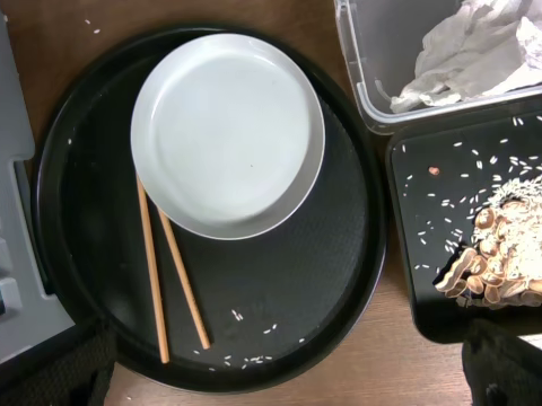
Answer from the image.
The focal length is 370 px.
**Robot self-check: advance 7 inches in gripper direction; still short of the chopstick seen at (140,187)? Yes or no?**
Yes

**Is the round tray seen at (294,276) less than 16 inches from where the fingers end? Yes or no?**
Yes

**Is the chopstick seen at (140,187) positioned to the left or right of the gripper in this frame?**
left

